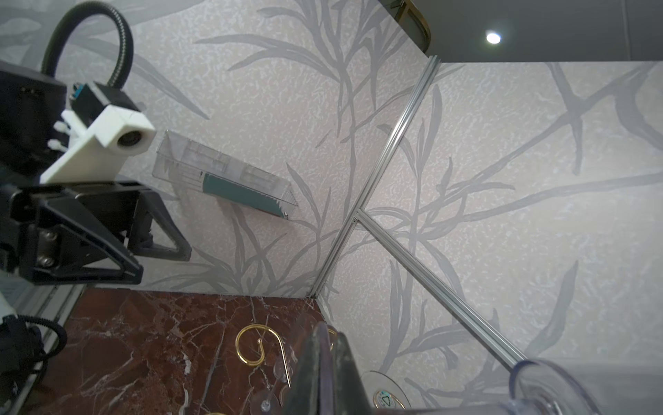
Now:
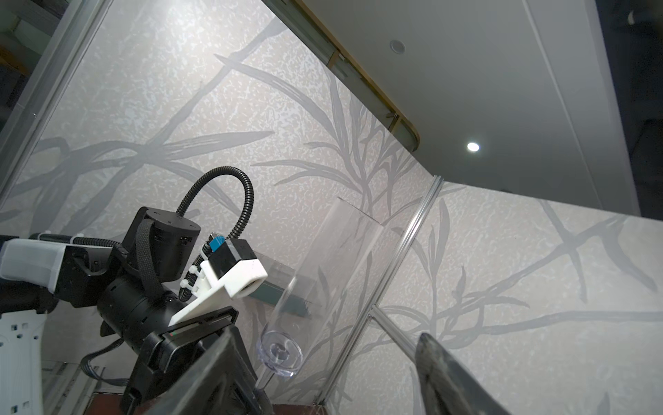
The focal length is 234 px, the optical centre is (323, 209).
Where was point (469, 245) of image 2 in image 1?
[459, 134]
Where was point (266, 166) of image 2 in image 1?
[213, 44]
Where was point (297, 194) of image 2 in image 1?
[259, 82]
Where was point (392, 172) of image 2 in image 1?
[376, 51]
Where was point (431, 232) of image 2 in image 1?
[421, 126]
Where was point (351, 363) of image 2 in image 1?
[338, 263]
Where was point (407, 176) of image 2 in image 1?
[395, 57]
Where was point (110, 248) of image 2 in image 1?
out of view
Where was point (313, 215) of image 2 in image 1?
[282, 110]
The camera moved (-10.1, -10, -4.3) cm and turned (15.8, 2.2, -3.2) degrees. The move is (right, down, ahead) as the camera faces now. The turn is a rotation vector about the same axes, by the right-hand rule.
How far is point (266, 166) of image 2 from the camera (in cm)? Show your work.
In image 1: (213, 44)
Lens distortion: small, but non-square pixels can throw off triangulation
Depth ≈ 65.1 cm
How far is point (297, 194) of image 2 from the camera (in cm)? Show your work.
In image 1: (259, 82)
Lens distortion: small, but non-square pixels can throw off triangulation
Depth ≈ 70.8 cm
